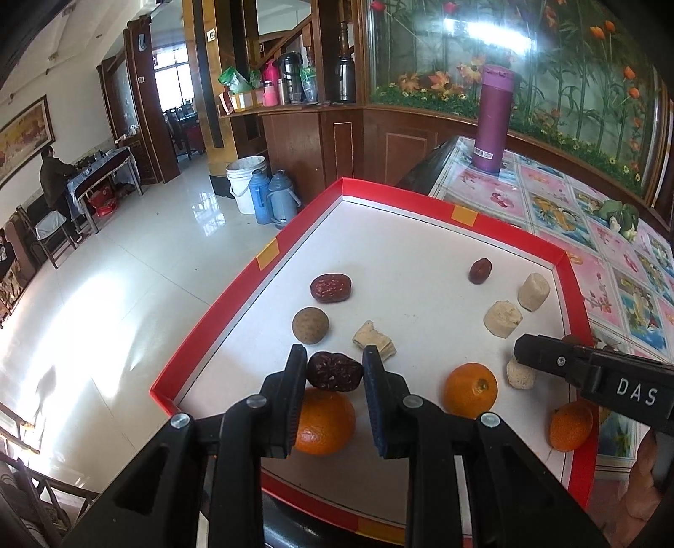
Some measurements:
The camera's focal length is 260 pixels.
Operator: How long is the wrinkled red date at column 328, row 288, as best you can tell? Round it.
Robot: 3 cm
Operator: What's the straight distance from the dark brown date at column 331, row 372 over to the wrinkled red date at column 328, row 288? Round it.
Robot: 7 cm
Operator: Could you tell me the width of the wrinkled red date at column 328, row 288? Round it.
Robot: 2 cm
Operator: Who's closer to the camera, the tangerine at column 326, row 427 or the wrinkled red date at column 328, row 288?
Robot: the tangerine
